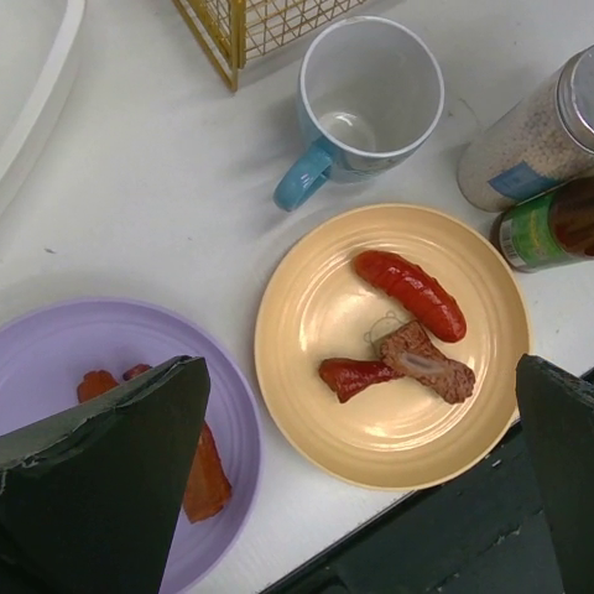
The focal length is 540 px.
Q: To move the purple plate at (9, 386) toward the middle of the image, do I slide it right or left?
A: right
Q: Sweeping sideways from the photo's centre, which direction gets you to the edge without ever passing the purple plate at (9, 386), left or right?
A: right
